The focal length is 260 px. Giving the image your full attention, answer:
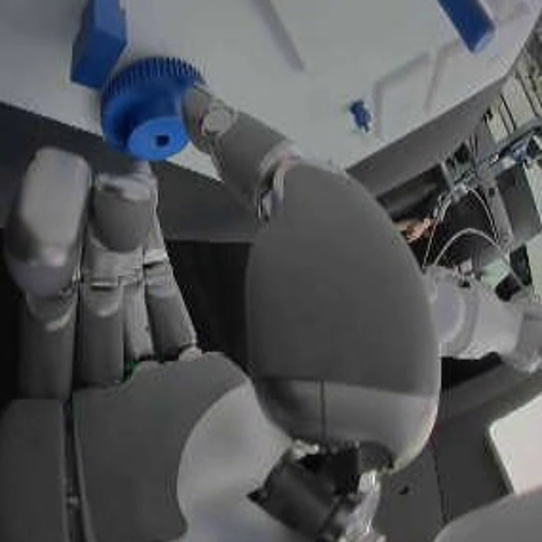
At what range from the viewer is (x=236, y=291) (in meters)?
1.096

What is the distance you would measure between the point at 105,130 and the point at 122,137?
0.034ft

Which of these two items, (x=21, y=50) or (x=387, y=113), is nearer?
(x=21, y=50)

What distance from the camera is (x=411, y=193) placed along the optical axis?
50.20 inches

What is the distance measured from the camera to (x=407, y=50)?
149 mm

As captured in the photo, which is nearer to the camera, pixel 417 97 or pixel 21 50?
pixel 21 50

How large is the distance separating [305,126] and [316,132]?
0.022 meters

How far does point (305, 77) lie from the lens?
146mm

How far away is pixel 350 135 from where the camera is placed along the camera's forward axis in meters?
0.255

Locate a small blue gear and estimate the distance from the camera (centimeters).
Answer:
(149, 107), 9.5 centimeters

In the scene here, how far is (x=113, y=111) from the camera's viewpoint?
90 millimetres

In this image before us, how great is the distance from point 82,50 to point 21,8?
0.116 ft

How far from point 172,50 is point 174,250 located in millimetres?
775

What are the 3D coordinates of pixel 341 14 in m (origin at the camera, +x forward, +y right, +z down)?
(0.096, 0.040, -0.093)

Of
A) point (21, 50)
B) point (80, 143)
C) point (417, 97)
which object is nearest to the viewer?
point (21, 50)

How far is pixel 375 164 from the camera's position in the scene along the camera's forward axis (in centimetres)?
40.8

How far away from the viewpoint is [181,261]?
84.3cm

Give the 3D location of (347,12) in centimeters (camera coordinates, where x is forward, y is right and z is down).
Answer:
(9.6, 4.3, -9.4)
